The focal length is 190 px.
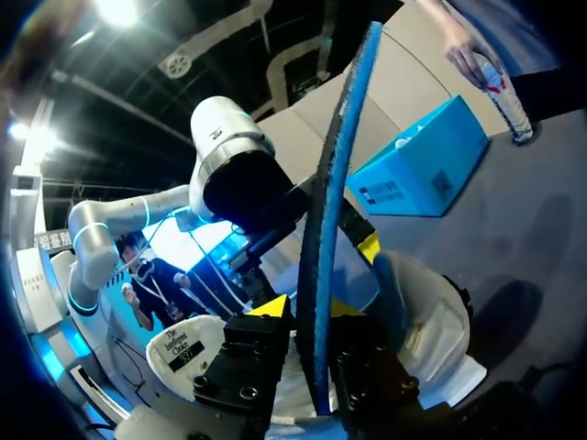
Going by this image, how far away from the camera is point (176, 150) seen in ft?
12.82

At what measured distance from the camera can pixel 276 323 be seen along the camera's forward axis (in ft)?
0.26

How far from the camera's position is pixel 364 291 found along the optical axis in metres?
0.30

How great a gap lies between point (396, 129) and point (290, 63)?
11.549 ft

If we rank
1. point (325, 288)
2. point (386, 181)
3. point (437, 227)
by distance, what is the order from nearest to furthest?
point (325, 288), point (437, 227), point (386, 181)

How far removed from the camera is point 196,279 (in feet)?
5.34

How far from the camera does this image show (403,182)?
324mm

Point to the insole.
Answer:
(335, 183)

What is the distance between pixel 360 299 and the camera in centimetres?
28.6

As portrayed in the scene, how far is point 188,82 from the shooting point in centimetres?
254.6

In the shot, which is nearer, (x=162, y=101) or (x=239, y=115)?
(x=239, y=115)

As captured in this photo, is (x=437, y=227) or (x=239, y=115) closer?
(x=239, y=115)

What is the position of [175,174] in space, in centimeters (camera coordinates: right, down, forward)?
(-380.9, -148.0, 454.1)

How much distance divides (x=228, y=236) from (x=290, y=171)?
867mm

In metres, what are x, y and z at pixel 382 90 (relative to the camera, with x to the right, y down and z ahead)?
(0.844, -1.514, 1.652)

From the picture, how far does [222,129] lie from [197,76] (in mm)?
4275

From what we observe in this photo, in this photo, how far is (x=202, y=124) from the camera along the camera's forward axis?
0.741 feet

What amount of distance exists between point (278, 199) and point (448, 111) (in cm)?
39.9
